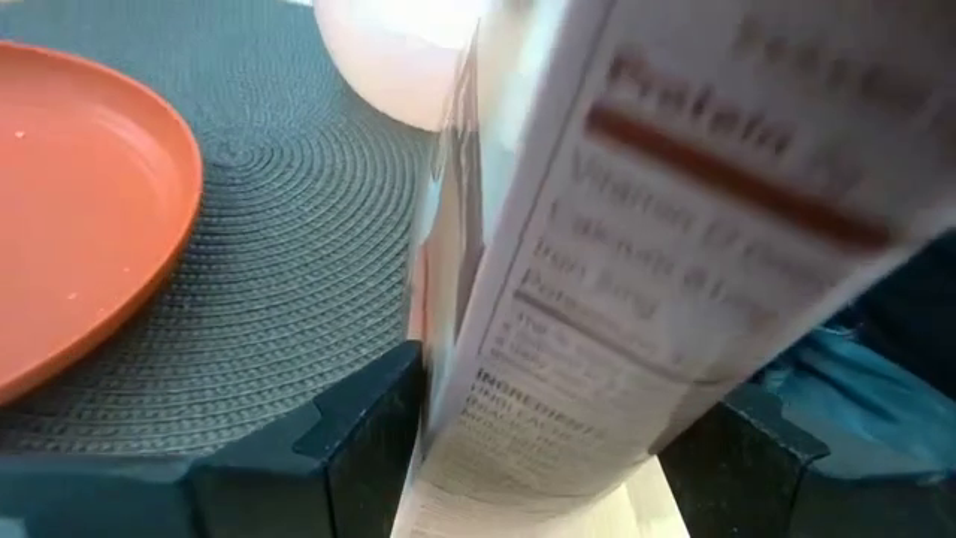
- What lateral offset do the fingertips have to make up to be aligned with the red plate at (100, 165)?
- left: 18.6cm
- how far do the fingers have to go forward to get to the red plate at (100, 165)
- approximately 12.7cm
